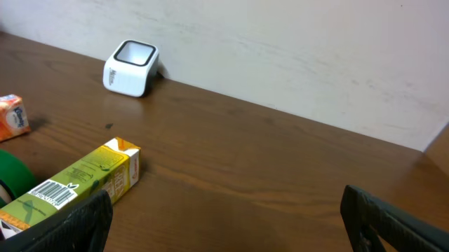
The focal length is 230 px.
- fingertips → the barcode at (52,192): 18 centimeters
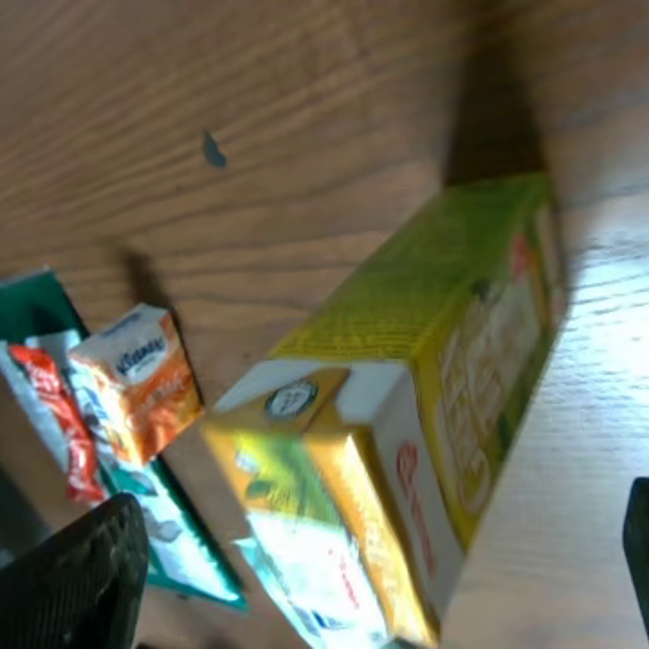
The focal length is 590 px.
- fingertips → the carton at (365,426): 2 centimeters
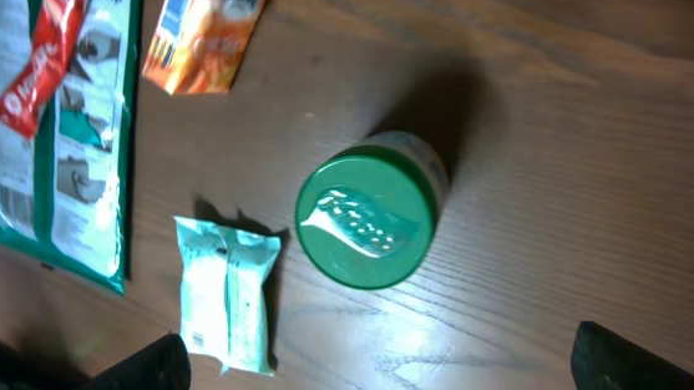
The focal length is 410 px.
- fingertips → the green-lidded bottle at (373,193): 9 centimeters
